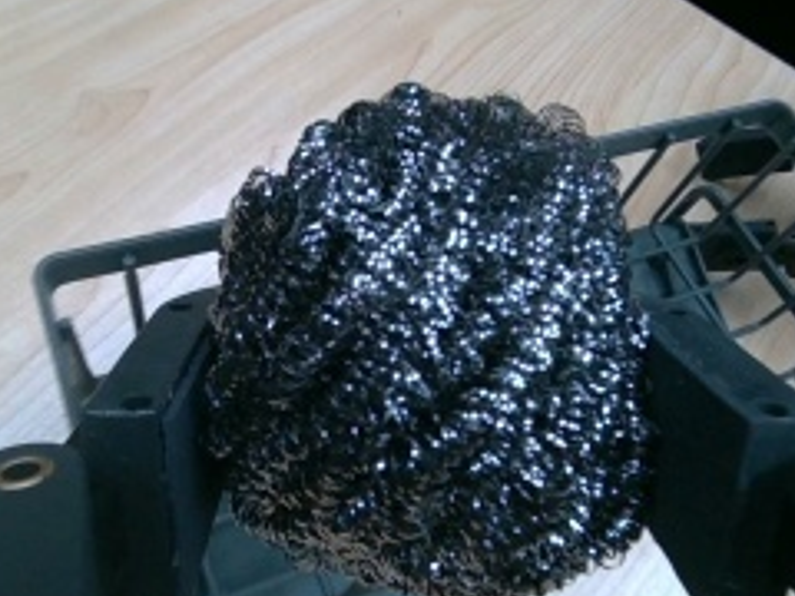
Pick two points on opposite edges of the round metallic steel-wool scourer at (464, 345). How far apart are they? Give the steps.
True span: about 4.8 cm
Opposite edges: (215, 332), (642, 355)
Span in the image = sqrt((642 - 215)^2 + (355 - 332)^2) = 428 px
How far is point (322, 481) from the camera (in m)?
0.07
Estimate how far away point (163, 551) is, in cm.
7.5
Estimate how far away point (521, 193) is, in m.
0.08
